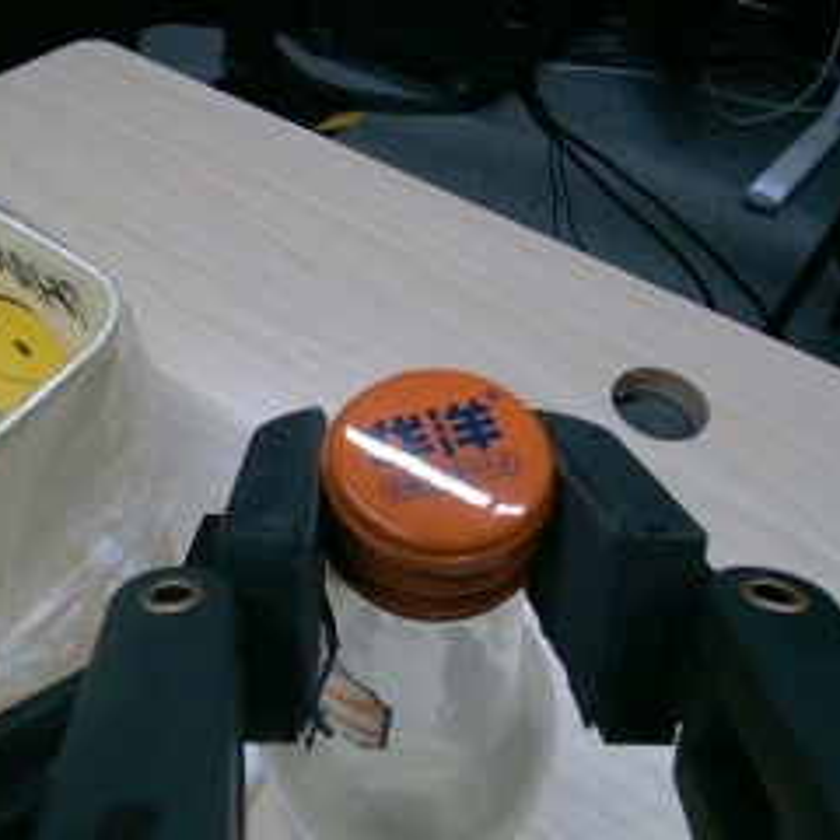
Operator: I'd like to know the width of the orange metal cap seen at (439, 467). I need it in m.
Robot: 0.025 metres
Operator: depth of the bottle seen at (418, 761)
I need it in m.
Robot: 0.104 metres
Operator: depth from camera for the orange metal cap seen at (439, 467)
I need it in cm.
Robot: 8.6 centimetres
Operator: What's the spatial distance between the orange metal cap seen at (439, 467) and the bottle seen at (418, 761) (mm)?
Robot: 45 millimetres
